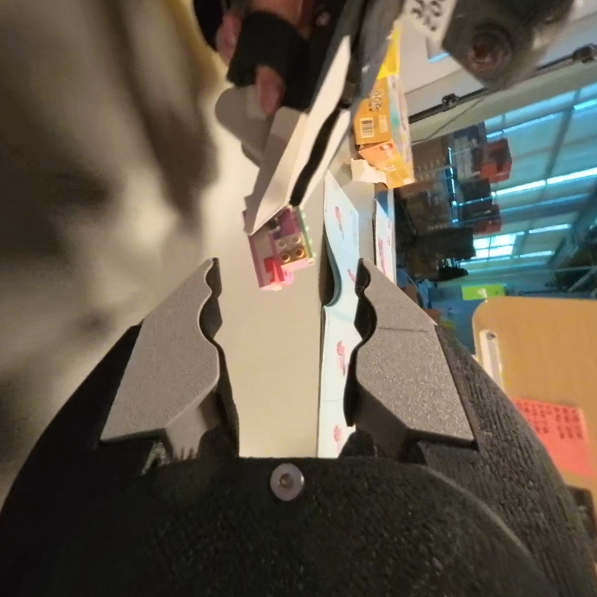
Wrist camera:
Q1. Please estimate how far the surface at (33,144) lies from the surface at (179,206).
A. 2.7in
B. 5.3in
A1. A. 2.7in

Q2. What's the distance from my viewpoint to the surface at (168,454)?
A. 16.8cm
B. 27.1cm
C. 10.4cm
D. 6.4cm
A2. D. 6.4cm

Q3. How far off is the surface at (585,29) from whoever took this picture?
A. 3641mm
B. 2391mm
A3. B. 2391mm

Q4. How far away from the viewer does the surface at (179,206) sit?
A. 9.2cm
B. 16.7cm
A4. B. 16.7cm

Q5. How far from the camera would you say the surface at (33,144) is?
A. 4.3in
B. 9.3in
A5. A. 4.3in

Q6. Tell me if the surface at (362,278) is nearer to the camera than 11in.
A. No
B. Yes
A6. B. Yes

